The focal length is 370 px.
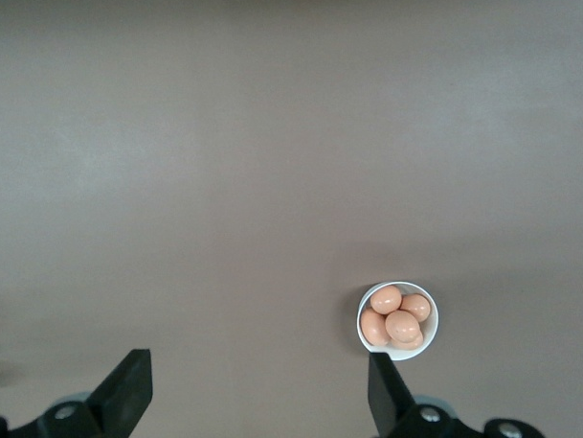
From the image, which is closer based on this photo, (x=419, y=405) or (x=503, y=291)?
(x=419, y=405)

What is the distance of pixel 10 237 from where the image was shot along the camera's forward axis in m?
0.552

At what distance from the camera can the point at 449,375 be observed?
0.591m

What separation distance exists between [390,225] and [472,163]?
15.5 cm

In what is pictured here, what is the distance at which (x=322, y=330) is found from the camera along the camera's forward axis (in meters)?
0.579

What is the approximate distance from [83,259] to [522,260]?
67.8cm

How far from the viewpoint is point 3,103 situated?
53.3cm

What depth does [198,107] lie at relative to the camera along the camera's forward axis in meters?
0.541

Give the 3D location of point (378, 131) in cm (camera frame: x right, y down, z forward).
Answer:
(12.9, -12.9, 55.2)

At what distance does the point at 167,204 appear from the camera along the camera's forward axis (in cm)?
55.3

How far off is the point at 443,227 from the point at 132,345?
0.517 metres

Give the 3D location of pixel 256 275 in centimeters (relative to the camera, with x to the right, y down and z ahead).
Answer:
(-5.4, 8.7, 56.8)

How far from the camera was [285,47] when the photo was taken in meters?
0.536

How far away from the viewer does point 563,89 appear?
554 millimetres

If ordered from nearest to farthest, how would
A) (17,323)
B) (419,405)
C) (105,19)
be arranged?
(419,405)
(105,19)
(17,323)

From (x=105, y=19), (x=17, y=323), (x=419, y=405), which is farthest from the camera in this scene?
(x=17, y=323)

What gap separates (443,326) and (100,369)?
0.547 m

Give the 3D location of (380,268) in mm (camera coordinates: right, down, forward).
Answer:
(137, 77, 572)

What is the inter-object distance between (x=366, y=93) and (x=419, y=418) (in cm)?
51.0

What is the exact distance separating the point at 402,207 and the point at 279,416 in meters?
0.387

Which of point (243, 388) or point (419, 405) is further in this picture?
point (243, 388)

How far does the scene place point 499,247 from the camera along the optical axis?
574mm

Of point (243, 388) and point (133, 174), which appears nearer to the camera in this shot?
point (133, 174)
